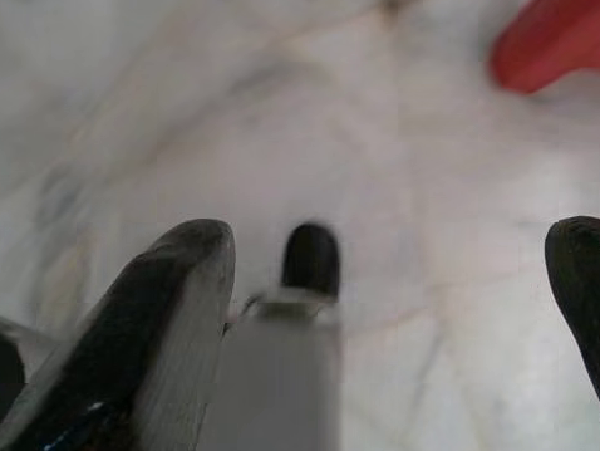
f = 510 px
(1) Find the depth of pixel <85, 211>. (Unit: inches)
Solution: Pixel <85, 211> sits about 26.8 in away.
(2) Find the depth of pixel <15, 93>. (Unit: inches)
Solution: Pixel <15, 93> sits about 28.0 in away.
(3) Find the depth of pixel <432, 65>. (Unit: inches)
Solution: Pixel <432, 65> sits about 25.1 in away.
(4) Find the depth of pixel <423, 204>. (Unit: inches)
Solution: Pixel <423, 204> sits about 25.0 in away.
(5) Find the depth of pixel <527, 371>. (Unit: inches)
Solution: Pixel <527, 371> sits about 24.3 in away.
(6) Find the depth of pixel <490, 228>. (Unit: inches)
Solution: Pixel <490, 228> sits about 24.6 in away.
